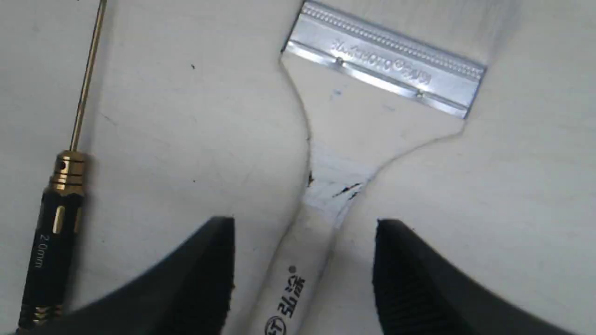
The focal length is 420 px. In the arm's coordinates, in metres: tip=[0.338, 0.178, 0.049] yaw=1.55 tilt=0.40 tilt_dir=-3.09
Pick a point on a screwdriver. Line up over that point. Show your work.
Screwdriver: at (56, 224)
Where the gripper would land: (308, 217)
Gap right in the picture: about -0.113 m
Gap up in the picture: about -0.004 m
Picture right, in the arm's axes = (cos(yaw), sin(yaw)) = (cos(1.55), sin(1.55)) = (0.021, 1.000)
Picture up, in the arm's axes = (-sin(yaw), cos(yaw)) = (-1.000, 0.021)
Move = gap right * picture right + gap up * picture up = -0.113 * (0.021, 1.000) + (-0.004) * (-1.000, 0.021) = (0.002, -0.113) m
Goal = tip + move = (0.338, 0.178) + (0.002, -0.113) = (0.340, 0.065) m
Length of the move = sqrt(0.002^2 + (-0.113)^2) = 0.113 m
Lined up already (within 0.02 m)? 0.113 >= 0.02, so no
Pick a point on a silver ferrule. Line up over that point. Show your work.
Silver ferrule: at (386, 70)
Where the gripper would land: (308, 217)
Gap right in the picture: about 0.036 m
Gap up in the picture: about 0.072 m
Picture right, in the arm's axes = (cos(yaw), sin(yaw)) = (cos(1.55), sin(1.55)) = (0.021, 1.000)
Picture up, in the arm's axes = (-sin(yaw), cos(yaw)) = (-1.000, 0.021)
Move = gap right * picture right + gap up * picture up = 0.036 * (0.021, 1.000) + 0.072 * (-1.000, 0.021) = (-0.071, 0.038) m
Goal = tip + move = (0.338, 0.178) + (-0.071, 0.038) = (0.267, 0.216) m
Length of the move = sqrt((-0.071)^2 + 0.038^2) = 0.081 m
Lined up already (within 0.02 m)? 0.081 >= 0.02, so no
